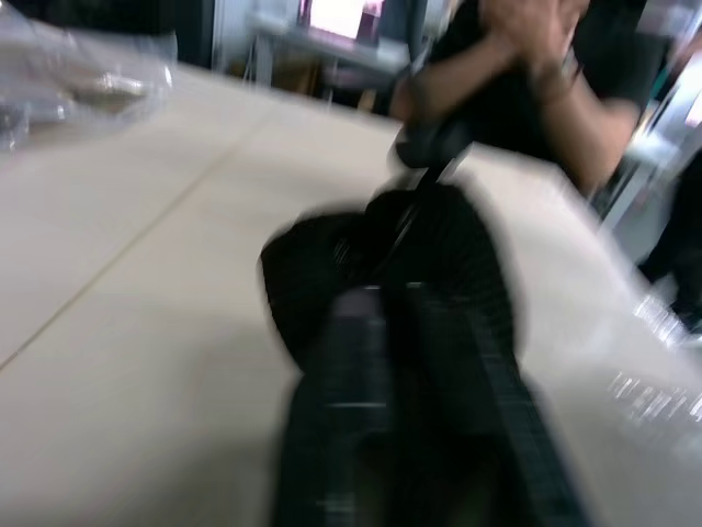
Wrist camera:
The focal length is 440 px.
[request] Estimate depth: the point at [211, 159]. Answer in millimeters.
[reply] 378mm
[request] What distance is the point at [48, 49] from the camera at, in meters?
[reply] 0.438m
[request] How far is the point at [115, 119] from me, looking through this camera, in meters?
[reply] 0.394m
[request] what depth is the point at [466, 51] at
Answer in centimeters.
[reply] 81.3cm
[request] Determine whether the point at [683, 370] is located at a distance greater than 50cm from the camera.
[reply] nope
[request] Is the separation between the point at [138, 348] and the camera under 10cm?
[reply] nope
